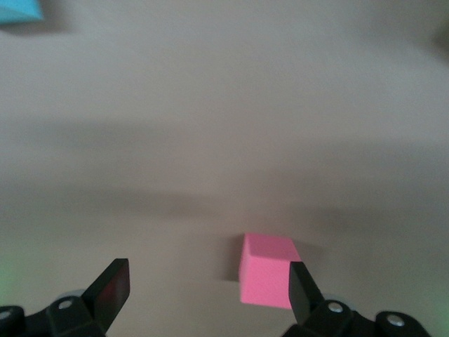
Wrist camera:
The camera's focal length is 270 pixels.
With the gripper as reference, the pink block sits to the right.
Measured along the approach axis, the fingertips are short of the pink block by 0.133 meters.
